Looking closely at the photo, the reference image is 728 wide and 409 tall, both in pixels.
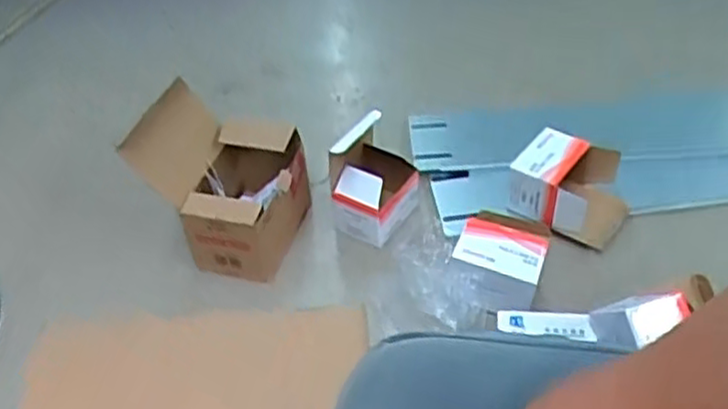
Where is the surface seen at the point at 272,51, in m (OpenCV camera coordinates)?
(-0.161, -0.270, 1.299)

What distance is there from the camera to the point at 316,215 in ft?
3.500

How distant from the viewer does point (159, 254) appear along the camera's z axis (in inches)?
41.06

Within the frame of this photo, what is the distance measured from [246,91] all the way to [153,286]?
1.601 feet

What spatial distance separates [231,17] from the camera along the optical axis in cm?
130.5

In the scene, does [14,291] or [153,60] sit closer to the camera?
[14,291]

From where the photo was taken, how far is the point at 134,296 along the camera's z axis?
3.501 feet

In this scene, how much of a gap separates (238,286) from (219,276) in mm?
31

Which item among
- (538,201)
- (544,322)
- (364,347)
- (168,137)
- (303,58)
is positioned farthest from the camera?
(303,58)

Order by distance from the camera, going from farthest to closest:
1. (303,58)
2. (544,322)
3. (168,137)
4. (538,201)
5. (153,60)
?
(153,60)
(303,58)
(538,201)
(168,137)
(544,322)

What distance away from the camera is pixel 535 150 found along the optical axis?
3.467 ft

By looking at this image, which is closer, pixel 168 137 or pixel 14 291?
pixel 168 137

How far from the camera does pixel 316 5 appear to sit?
1180mm

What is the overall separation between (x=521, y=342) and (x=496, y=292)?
1.505 feet

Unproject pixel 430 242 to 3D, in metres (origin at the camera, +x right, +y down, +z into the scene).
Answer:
(0.093, 0.053, 1.025)

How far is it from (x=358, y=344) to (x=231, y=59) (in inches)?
35.79

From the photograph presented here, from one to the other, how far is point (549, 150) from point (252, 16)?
22.33 inches

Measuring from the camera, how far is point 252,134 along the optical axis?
39.76 inches

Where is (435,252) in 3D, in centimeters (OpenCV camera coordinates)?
(10.0, 6.7, 101.7)

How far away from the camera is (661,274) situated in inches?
43.43

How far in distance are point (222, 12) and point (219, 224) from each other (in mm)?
514

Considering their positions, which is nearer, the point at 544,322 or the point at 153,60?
the point at 544,322

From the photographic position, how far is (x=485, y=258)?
900mm
